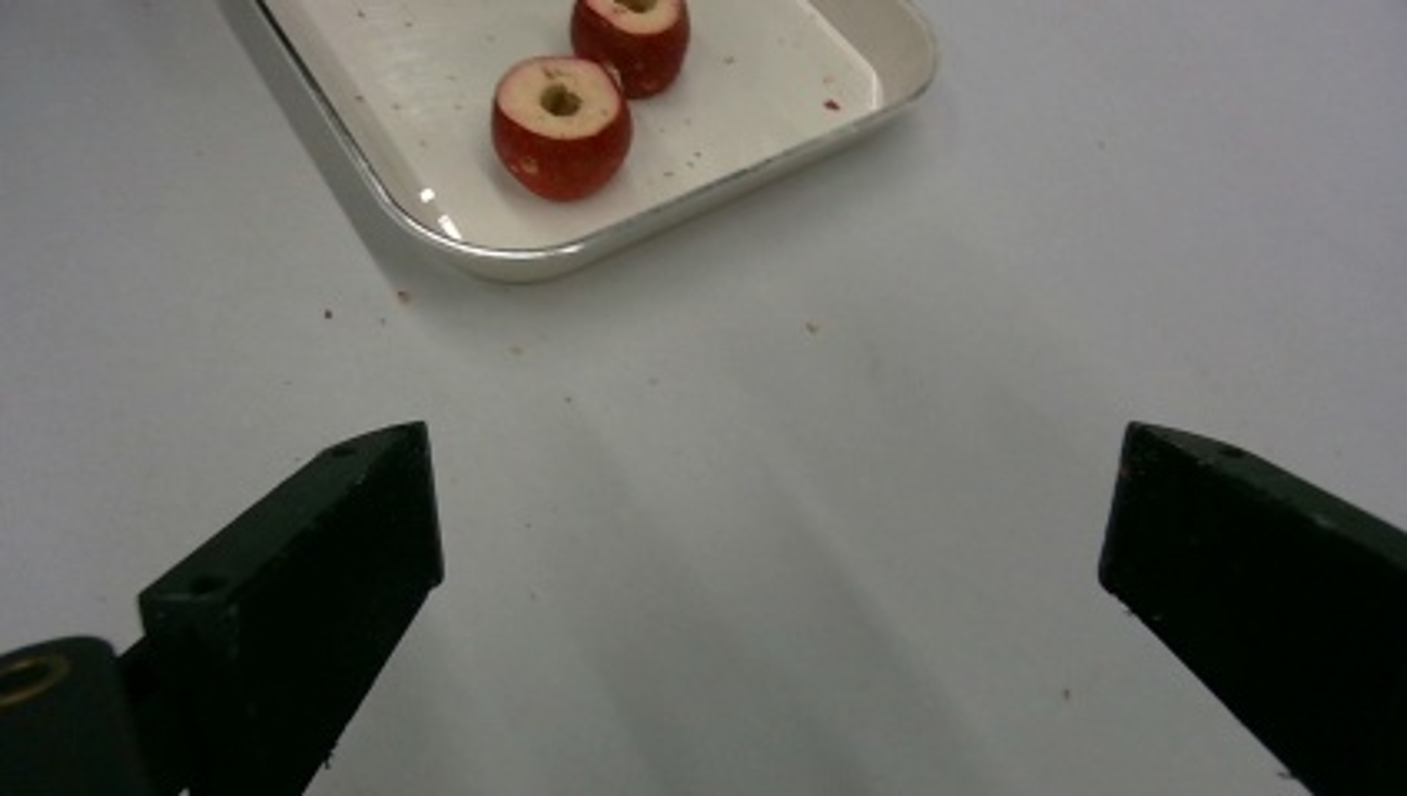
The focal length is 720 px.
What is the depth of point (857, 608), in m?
0.140
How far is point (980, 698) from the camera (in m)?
0.137
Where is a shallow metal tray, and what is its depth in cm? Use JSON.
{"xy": [804, 67], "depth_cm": 20.2}
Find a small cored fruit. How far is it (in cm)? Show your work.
Pixel: (565, 127)
Endpoints: (562, 58), (562, 200)
Apparent span = 200 - 58 = 142 px
True span ≈ 3.1 cm
Depth = focal length * true span / apparent span = 720 * 3.1 / 142 = 15.7 cm
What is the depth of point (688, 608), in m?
0.134
